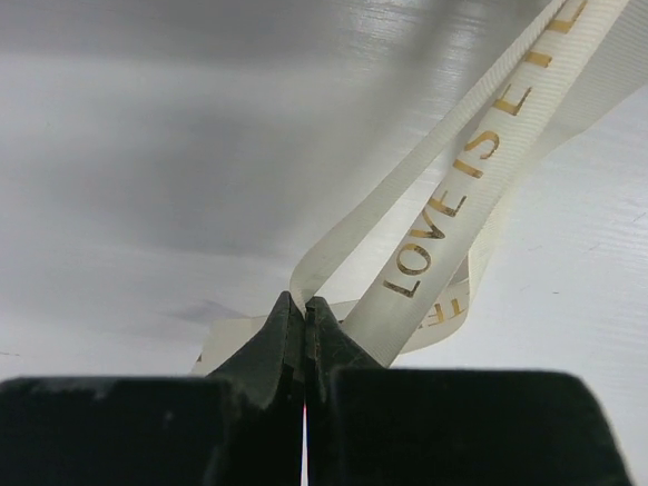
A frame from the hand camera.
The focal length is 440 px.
distance camera the point at (x=262, y=280) -> The camera is 17.2 centimetres from the point at (x=262, y=280).
Please verify whether the lens is less than 6 centimetres from the ribbon located at (x=479, y=160). Answer yes or no. -> no
Of the point at (x=344, y=365) and the point at (x=175, y=97), which is a longer way from the camera? -> The point at (x=175, y=97) is more distant.
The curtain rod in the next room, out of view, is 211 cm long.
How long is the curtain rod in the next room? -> The curtain rod is 211 cm long.
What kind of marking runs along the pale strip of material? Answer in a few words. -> Gold capital letters
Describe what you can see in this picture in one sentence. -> Black gripper fingers are pinching a cream ribbon printed with gold lettering above a pale, shiny surface.
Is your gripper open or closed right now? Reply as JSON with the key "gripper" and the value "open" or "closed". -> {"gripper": "closed"}
